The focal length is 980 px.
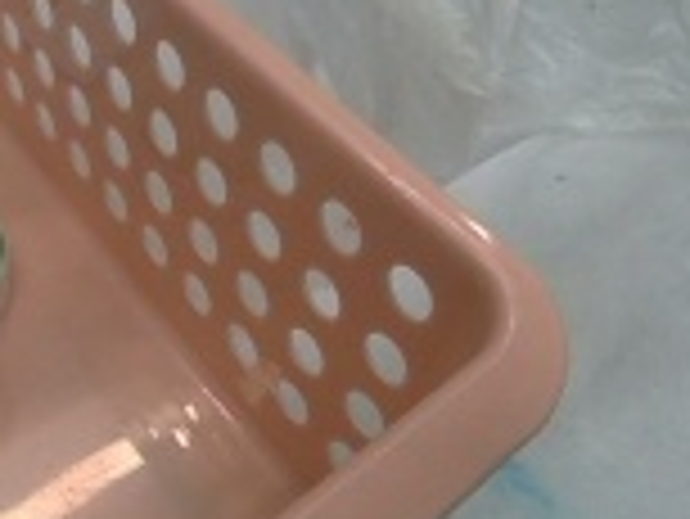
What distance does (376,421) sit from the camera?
16.3 centimetres

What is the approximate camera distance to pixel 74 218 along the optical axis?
0.225 metres

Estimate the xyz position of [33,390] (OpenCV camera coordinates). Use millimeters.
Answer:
(-64, 27, 198)

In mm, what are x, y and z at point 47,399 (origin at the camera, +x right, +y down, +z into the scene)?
(-61, 28, 197)

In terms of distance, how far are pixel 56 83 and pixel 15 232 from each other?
0.038m

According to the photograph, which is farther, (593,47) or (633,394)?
(593,47)

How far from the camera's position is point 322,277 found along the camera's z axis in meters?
0.158

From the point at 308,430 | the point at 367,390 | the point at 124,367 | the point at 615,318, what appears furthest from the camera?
the point at 615,318

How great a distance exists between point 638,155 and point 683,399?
0.076 metres

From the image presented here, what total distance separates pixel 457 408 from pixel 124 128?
102 millimetres

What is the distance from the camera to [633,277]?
0.245m

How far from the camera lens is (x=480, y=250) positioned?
5.17 inches

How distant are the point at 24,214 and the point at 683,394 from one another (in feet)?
0.504

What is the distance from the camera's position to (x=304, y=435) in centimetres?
18.3

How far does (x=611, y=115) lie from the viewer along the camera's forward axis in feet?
0.922

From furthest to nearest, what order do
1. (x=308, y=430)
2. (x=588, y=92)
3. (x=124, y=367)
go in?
(x=588, y=92)
(x=124, y=367)
(x=308, y=430)

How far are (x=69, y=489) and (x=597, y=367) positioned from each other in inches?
4.60

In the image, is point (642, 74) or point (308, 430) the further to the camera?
point (642, 74)

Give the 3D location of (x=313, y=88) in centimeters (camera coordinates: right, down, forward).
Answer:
(-0.5, -2.6, 14.7)

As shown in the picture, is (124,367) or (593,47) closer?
(124,367)

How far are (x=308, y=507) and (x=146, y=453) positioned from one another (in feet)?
0.315

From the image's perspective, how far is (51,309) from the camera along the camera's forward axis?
21.0 cm

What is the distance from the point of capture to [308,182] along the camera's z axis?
0.150m
